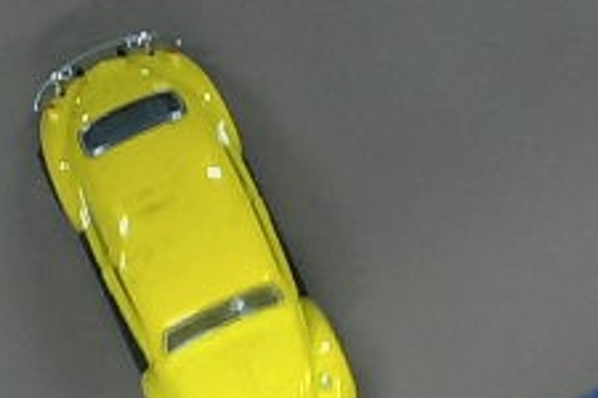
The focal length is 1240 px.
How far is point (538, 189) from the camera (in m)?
0.318
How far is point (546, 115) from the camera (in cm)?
32.0
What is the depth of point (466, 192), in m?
0.319
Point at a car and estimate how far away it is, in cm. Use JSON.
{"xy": [248, 383], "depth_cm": 28.7}
